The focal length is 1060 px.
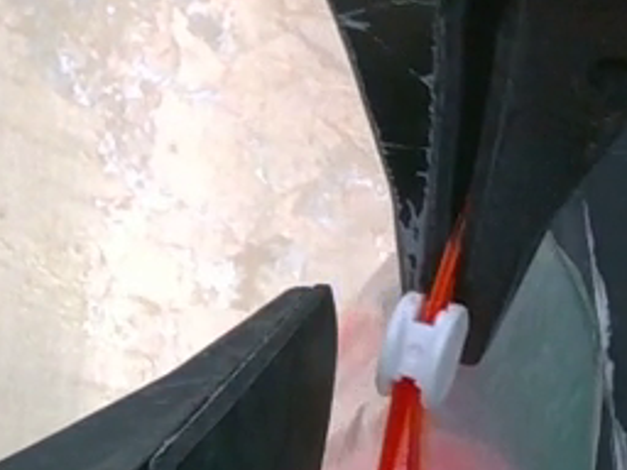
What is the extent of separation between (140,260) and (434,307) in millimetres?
323

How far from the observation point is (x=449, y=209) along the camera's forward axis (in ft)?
0.48

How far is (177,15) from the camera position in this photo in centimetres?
51.8

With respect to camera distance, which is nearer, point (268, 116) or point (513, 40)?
point (513, 40)

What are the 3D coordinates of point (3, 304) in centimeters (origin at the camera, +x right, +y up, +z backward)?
(-11.9, -2.6, -46.1)

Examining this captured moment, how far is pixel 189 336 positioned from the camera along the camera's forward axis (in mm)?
461

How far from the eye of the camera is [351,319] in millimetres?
467

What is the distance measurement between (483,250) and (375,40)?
39 millimetres

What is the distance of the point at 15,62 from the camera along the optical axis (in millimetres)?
503

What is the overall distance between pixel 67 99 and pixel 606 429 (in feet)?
0.91

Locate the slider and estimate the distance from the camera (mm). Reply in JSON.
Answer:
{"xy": [420, 343], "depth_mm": 160}

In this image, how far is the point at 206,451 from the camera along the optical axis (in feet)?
0.32

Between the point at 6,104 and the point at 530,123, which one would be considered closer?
the point at 530,123

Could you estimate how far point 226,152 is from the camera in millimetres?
494

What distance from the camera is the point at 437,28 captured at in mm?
120

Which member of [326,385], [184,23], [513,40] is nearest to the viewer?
[513,40]

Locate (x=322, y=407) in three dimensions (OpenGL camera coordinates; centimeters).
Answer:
(0.2, -2.3, -14.5)

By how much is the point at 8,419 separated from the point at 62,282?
0.187 ft
